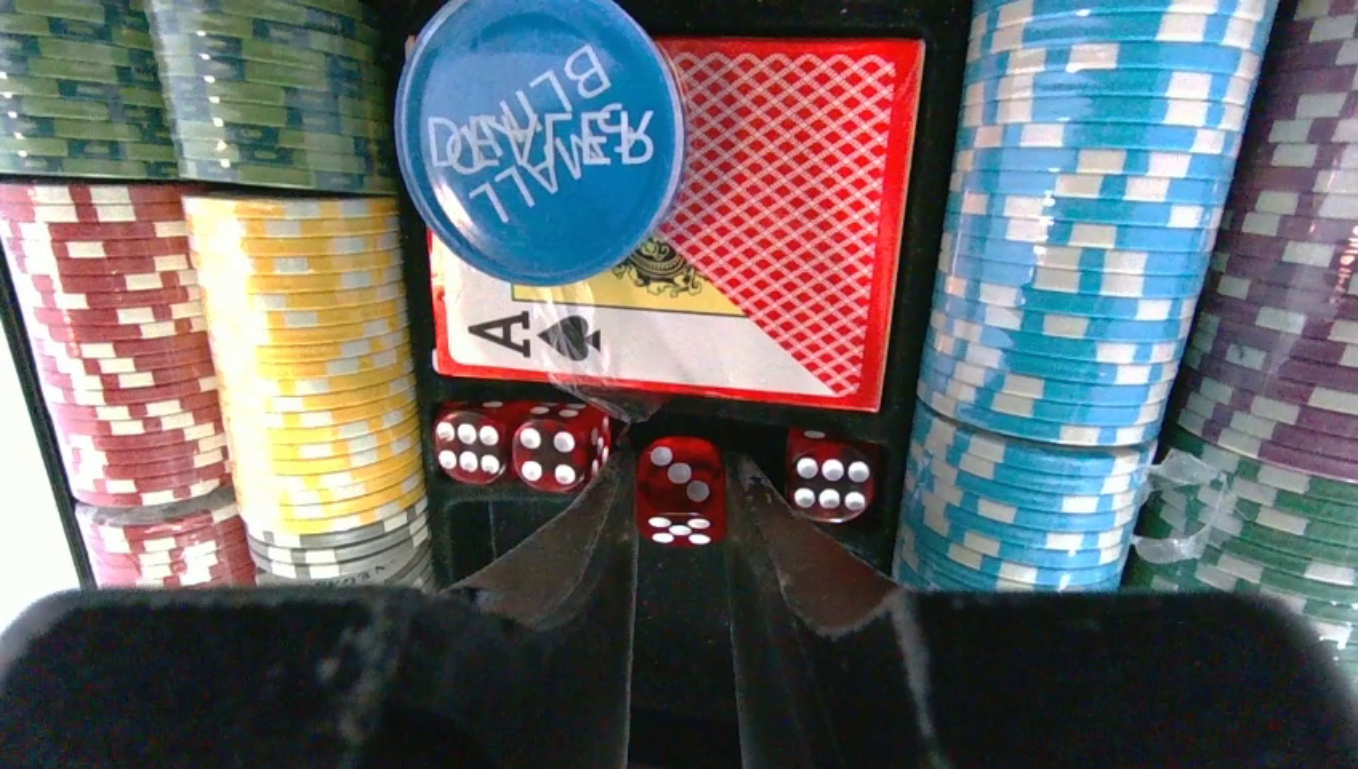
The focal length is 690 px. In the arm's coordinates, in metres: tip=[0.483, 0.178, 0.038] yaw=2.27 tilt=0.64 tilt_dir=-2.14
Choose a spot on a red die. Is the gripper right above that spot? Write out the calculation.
Red die: at (681, 476)
Where the gripper would land: (682, 466)
Gap right in the picture: about 0.003 m
Gap up in the picture: about 0.002 m
Picture right, in the arm's axes = (cos(yaw), sin(yaw)) = (cos(2.27), sin(2.27)) = (-0.644, 0.765)
Picture up, in the arm's axes = (-sin(yaw), cos(yaw)) = (-0.765, -0.644)
Move = gap right * picture right + gap up * picture up = 0.003 * (-0.644, 0.765) + 0.002 * (-0.765, -0.644) = (-0.003, 0.001) m
Goal = tip + move = (0.483, 0.178) + (-0.003, 0.001) = (0.480, 0.179) m
Distance to move = sqrt((-0.003)^2 + 0.001^2) = 0.003 m
Lined up (within 0.02 m)? 0.003 < 0.02, so yes
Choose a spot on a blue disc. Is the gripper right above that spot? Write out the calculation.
Blue disc: at (540, 111)
Where the gripper would land: (682, 466)
Gap right in the picture: about -0.020 m
Gap up in the picture: about 0.070 m
Picture right, in the arm's axes = (cos(yaw), sin(yaw)) = (cos(2.27), sin(2.27)) = (-0.644, 0.765)
Picture up, in the arm's axes = (-sin(yaw), cos(yaw)) = (-0.765, -0.644)
Move = gap right * picture right + gap up * picture up = -0.020 * (-0.644, 0.765) + 0.070 * (-0.765, -0.644) = (-0.041, -0.060) m
Goal = tip + move = (0.483, 0.178) + (-0.041, -0.060) = (0.442, 0.118) m
Distance to move = sqrt((-0.041)^2 + (-0.060)^2) = 0.073 m
Lined up (within 0.02 m)? 0.073 >= 0.02, so no
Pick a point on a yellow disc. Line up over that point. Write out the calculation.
Yellow disc: at (228, 207)
Where the gripper would land: (682, 466)
Gap right in the picture: about -0.074 m
Gap up in the picture: about 0.055 m
Picture right, in the arm's axes = (cos(yaw), sin(yaw)) = (cos(2.27), sin(2.27)) = (-0.644, 0.765)
Picture up, in the arm's axes = (-sin(yaw), cos(yaw)) = (-0.765, -0.644)
Move = gap right * picture right + gap up * picture up = -0.074 * (-0.644, 0.765) + 0.055 * (-0.765, -0.644) = (0.006, -0.092) m
Goal = tip + move = (0.483, 0.178) + (0.006, -0.092) = (0.489, 0.086) m
Distance to move = sqrt(0.006^2 + (-0.092)^2) = 0.092 m
Lined up already (within 0.02 m)? 0.092 >= 0.02, so no
